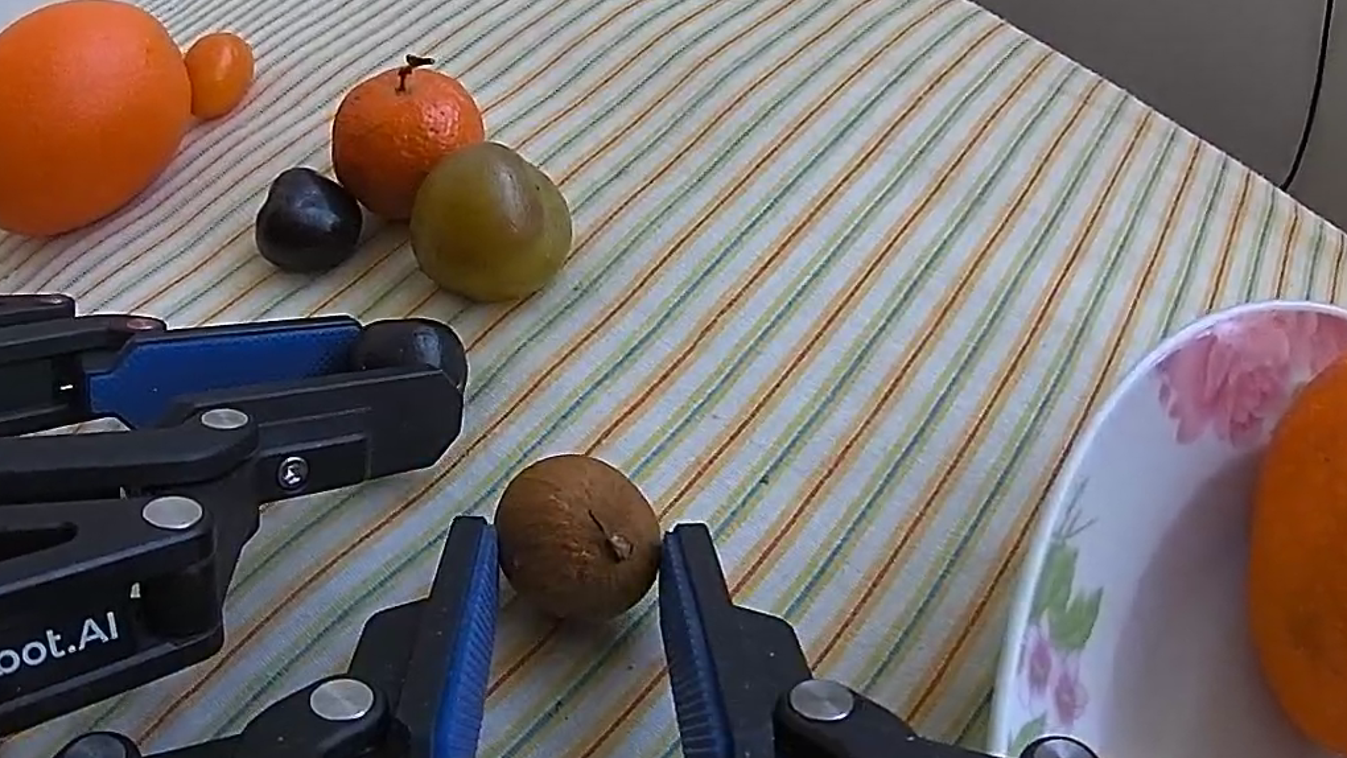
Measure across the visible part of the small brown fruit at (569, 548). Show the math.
Actual size ≈ 2.5 cm
Endpoints: (532, 605), (621, 472)
Size in pixels = √((621 - 532)² + (605 - 472)²) = 160 px
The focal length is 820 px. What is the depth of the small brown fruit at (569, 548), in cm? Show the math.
Depth = focal length · actual size / size in pixels = 820 · 2.5 / 160 = 12.8 cm
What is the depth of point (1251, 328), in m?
0.11
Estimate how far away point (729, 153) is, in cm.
19.5
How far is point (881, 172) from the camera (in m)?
0.19
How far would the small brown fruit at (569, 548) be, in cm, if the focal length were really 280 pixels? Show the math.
Depth = focal length · actual size / size in pixels = 280 · 2.5 / 160 = 4.4 cm
